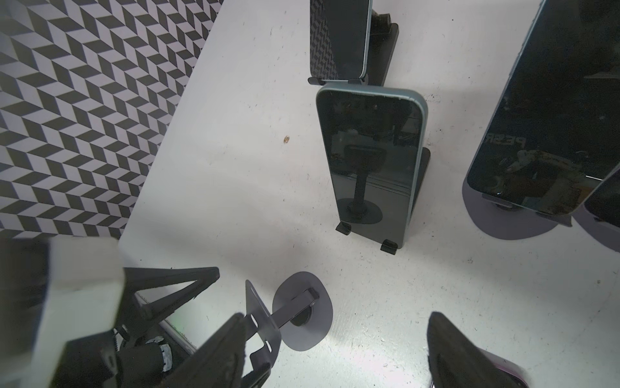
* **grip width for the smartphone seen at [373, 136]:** 69 millimeters
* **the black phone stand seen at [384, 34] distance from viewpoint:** 306 millimeters
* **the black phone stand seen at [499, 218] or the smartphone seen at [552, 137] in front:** The smartphone
